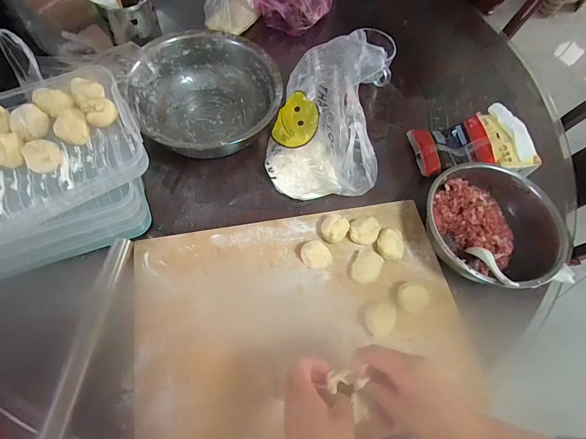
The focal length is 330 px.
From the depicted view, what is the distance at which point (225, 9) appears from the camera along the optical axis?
30.63 inches

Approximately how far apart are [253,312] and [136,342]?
0.568 ft

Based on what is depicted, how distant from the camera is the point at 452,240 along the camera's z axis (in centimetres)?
61.4

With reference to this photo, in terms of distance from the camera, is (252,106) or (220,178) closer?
(220,178)

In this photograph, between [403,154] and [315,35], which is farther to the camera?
[315,35]

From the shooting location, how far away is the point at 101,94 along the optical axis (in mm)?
530

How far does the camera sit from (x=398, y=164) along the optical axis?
27.11 inches

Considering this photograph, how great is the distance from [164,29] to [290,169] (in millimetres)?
596

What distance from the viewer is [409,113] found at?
2.475ft

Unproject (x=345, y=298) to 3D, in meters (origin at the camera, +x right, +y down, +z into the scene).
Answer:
(0.085, 0.127, 0.540)

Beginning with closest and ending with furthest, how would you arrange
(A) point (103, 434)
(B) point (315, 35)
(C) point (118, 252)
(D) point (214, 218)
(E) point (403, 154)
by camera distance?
(A) point (103, 434), (C) point (118, 252), (D) point (214, 218), (E) point (403, 154), (B) point (315, 35)

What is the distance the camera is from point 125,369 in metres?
0.478

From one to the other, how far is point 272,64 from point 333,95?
0.137m

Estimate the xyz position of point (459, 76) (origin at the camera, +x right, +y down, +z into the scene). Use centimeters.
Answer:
(40.3, -34.7, 81.2)

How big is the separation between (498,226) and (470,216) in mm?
52

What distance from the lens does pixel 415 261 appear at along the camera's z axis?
57.5 cm

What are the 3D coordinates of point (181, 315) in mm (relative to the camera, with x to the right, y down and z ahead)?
(-170, 147, 509)

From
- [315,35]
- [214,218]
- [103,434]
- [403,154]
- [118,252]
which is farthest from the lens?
[315,35]

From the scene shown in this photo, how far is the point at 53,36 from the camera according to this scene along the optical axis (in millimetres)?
723

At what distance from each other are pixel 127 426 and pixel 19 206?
0.343 m

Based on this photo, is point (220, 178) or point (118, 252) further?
point (220, 178)

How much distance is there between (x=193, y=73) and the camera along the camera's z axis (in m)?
0.713

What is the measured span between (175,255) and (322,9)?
2.259ft
